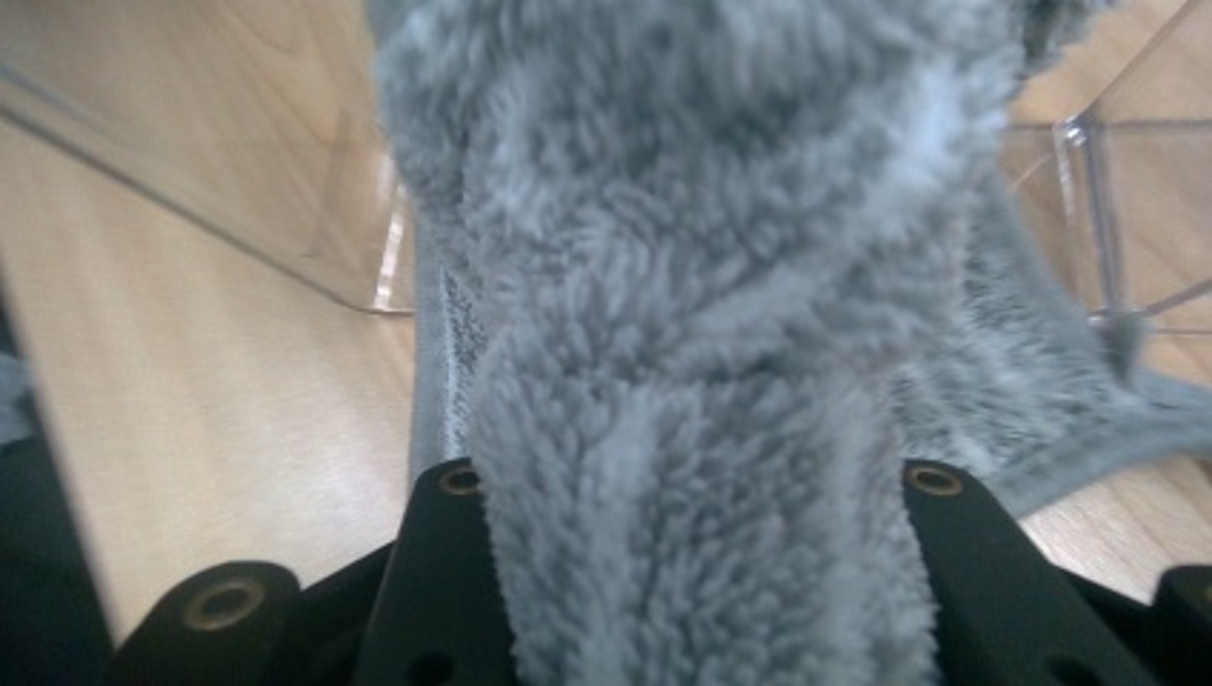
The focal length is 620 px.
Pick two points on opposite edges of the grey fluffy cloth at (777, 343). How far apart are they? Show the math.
Real size ~ 14.4 cm
Edge pixels: (418, 343), (1130, 343)
Apparent size = 1130 - 418 = 712 px
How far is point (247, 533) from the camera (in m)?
0.141
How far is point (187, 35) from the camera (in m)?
0.183
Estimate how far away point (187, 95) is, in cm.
17.7
